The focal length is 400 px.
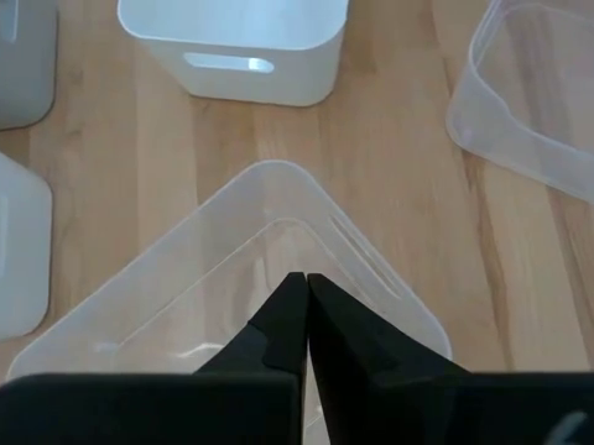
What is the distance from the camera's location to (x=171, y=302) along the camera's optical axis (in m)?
0.279

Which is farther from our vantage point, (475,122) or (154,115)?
(154,115)

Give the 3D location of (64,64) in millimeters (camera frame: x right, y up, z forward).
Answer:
(-198, 135, 329)

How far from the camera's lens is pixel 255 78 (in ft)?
0.862

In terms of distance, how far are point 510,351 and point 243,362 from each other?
24.6 cm

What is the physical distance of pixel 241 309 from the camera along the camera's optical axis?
0.898 ft

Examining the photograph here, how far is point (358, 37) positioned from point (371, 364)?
0.298 metres

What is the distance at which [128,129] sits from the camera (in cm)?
31.1

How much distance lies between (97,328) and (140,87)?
19.2 centimetres

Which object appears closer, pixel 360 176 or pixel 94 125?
pixel 360 176

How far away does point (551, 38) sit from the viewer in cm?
29.5

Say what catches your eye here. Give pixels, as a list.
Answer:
- clear basket (240, 247)

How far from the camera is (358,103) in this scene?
0.977 ft

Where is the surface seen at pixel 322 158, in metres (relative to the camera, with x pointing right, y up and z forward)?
(0.018, 0.046, 0.291)

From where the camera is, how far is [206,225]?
0.946ft

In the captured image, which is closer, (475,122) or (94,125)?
(475,122)

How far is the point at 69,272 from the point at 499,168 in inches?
12.46

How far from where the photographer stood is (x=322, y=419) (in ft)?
0.836
